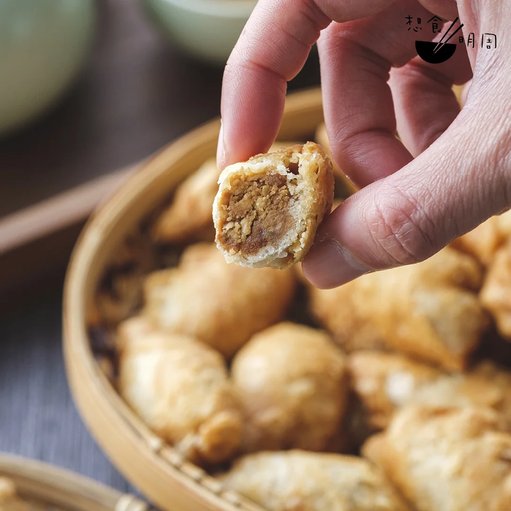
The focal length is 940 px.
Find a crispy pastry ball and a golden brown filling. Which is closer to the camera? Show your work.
Crispy pastry ball: at (409, 309), depth ≈ 31.5 cm
Golden brown filling: at (256, 215), depth ≈ 22.2 cm
Comparison: 22.2 < 31.5
Closer: golden brown filling
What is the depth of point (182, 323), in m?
0.330
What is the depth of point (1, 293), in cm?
38.6
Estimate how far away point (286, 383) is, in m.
0.308
